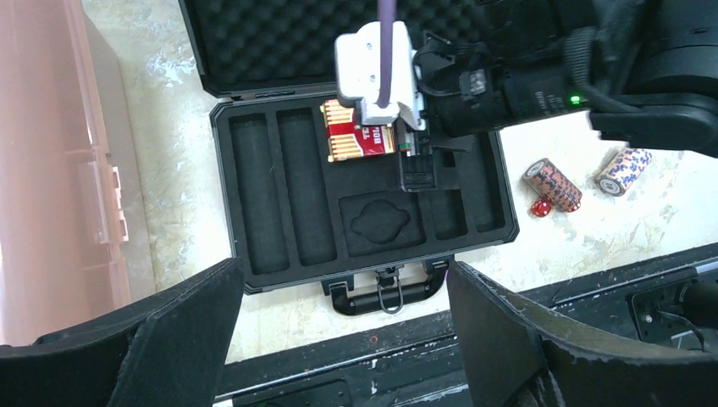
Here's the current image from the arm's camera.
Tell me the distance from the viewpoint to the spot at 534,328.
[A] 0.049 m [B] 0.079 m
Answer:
B
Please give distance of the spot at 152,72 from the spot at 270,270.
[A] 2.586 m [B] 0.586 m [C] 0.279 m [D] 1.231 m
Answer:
C
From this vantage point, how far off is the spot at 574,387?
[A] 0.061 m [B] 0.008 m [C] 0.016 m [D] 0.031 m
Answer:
A
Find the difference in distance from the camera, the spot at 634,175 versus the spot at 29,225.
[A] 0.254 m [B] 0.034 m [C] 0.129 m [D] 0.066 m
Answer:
A
